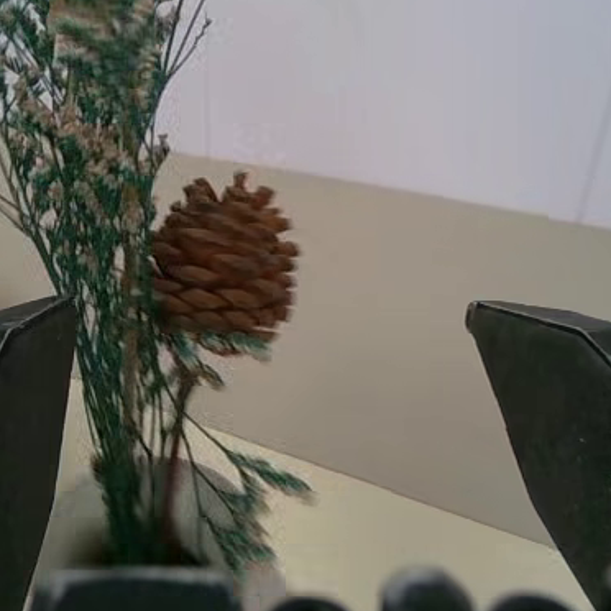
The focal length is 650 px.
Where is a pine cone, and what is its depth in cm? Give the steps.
Location: (220, 263)
Edge pixels: (155, 264), (294, 264)
Apparent size = 294 - 155 = 139 px
Real size ~ 3.5 cm
Distance from the camera = focal length * real size / apparent size = 650 * 3.5 / 139 = 16.4 cm
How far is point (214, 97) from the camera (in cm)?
68.9
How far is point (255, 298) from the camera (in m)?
0.16
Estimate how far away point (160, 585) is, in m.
0.05
